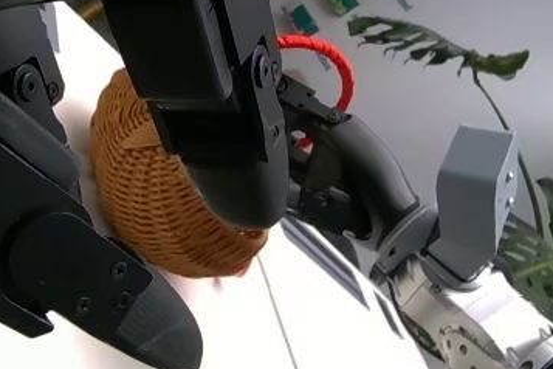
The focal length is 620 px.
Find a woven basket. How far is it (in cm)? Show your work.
Pixel: (155, 210)
Edge pixels: (92, 120), (228, 275)
Apparent size = sqrt((228 - 92)**2 + (275 - 120)**2) = 206 px
Real size ~ 15.1 cm
Distance from the camera = focal length * real size / apparent size = 620 * 15.1 / 206 = 45.4 cm
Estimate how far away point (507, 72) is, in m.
1.957
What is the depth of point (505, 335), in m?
0.376
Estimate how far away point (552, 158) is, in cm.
240.5
